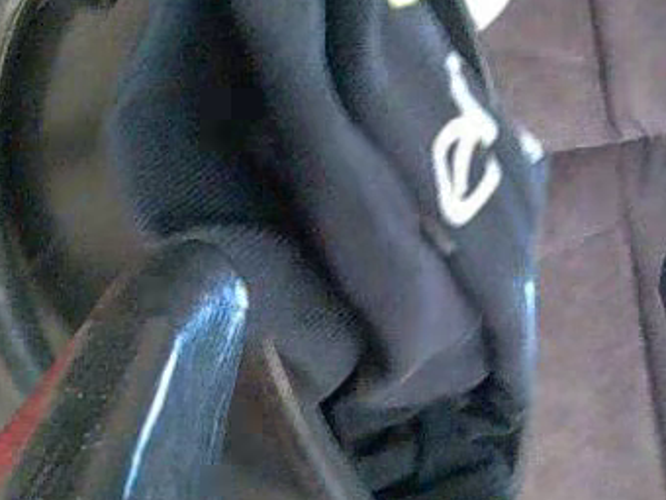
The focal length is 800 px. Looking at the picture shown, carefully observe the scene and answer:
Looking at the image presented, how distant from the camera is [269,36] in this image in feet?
0.459

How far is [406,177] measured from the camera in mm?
176

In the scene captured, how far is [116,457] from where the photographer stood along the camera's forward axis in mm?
61

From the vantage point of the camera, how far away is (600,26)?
996 mm

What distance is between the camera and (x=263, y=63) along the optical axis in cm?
14.3

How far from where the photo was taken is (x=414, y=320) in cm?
18.8

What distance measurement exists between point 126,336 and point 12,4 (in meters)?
0.193

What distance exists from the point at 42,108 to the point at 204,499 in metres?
0.173

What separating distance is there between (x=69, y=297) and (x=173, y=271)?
0.140 meters

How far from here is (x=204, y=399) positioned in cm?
7.9

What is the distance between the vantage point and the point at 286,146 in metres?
0.154

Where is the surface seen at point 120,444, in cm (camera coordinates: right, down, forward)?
(-1.7, 1.5, 6.2)

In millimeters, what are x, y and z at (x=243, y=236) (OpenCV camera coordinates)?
(-18, -3, 162)

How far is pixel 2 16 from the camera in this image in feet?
0.757

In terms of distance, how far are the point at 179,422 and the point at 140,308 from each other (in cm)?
1.3

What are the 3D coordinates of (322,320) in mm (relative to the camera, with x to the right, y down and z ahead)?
(-3, 16, 180)
